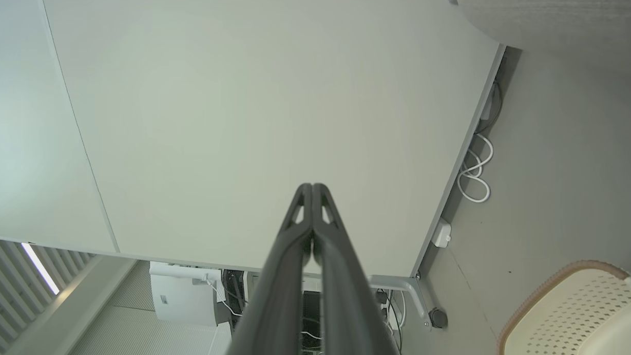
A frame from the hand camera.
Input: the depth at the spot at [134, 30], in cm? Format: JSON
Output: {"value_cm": 60.2}
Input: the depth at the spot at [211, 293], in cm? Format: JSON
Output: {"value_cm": 131.8}
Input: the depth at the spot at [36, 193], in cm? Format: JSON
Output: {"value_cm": 84.8}
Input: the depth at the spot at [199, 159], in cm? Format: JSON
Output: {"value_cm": 77.3}
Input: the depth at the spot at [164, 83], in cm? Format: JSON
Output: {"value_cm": 66.6}
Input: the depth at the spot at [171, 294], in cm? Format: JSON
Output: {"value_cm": 132.8}
